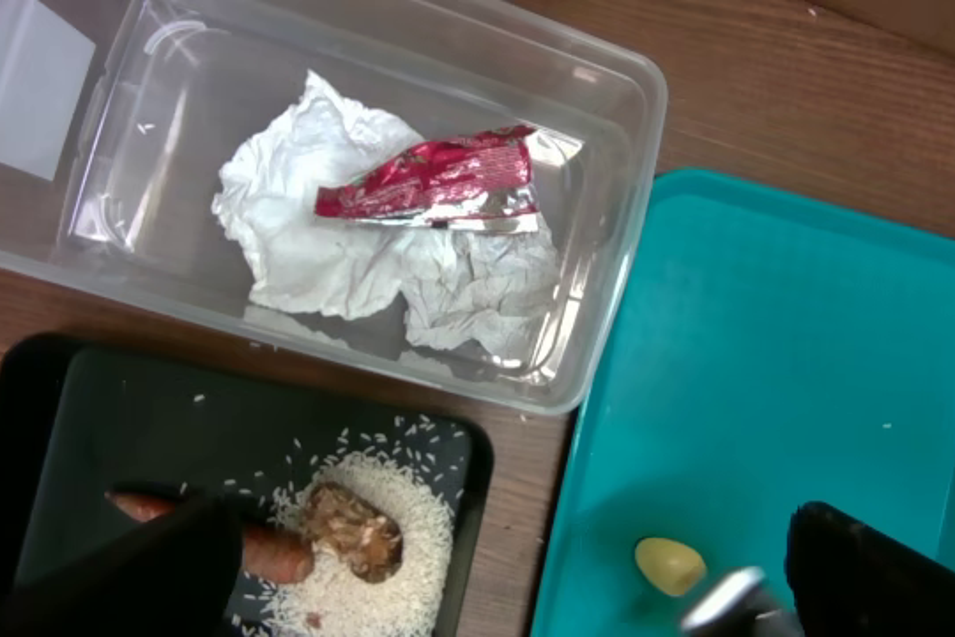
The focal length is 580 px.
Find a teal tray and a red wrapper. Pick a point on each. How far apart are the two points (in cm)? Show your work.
Teal tray: pixel (803, 381), depth ≈ 40.5 cm
Red wrapper: pixel (453, 184), depth ≈ 32.5 cm
Gap across the image ≈ 26.7 cm
Depth gap = 40.5 − 32.5 = 8.0 cm
Straight-line distance = √(gap across the image² + depth gap²) = √(26.7² + 8.0²) = 27.9 cm
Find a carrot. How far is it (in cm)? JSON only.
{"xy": [276, 551], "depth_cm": 34.0}
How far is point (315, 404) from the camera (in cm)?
36.0
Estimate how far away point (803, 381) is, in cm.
40.5
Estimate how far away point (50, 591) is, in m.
0.061
